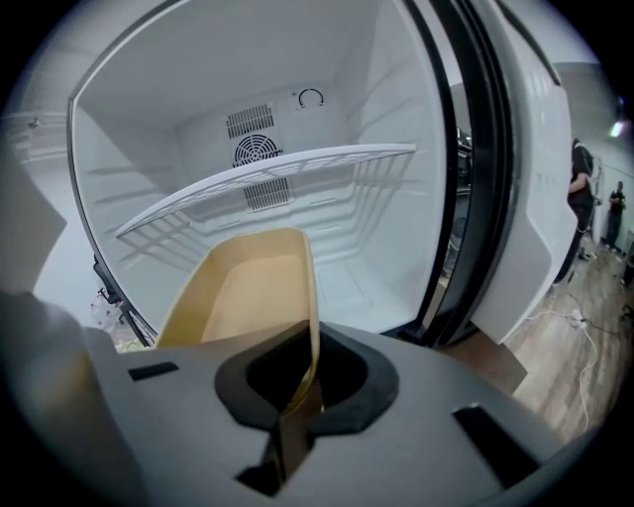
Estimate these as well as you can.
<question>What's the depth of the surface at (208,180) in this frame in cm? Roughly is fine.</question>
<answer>Approximately 10 cm.</answer>
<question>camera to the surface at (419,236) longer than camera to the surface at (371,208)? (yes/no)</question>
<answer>No.</answer>
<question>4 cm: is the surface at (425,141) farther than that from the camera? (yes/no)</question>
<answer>Yes.</answer>
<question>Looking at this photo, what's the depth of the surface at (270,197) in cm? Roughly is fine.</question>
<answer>Approximately 29 cm.</answer>
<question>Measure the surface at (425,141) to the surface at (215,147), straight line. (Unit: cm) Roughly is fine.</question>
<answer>Approximately 34 cm.</answer>
